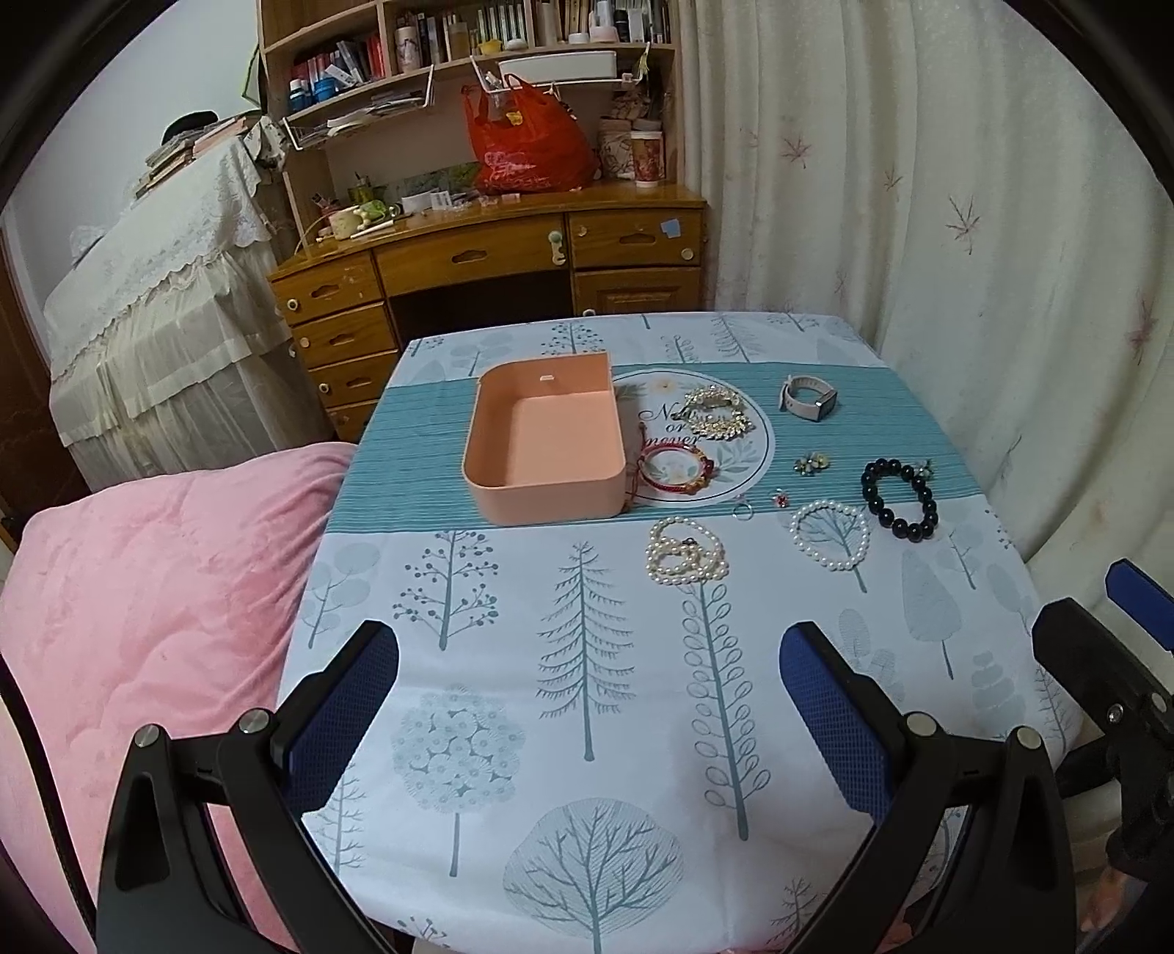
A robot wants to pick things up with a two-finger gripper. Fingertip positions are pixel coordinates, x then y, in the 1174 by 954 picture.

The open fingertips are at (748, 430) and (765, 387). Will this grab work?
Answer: No

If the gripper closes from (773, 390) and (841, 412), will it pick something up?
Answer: Yes

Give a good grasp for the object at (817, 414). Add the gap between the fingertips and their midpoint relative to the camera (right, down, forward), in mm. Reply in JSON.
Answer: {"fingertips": [[773, 388], [842, 411]], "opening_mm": 81, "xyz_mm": [242, -106, 440]}

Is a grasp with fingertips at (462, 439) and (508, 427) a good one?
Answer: Yes

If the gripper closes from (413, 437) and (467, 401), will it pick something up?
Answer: No

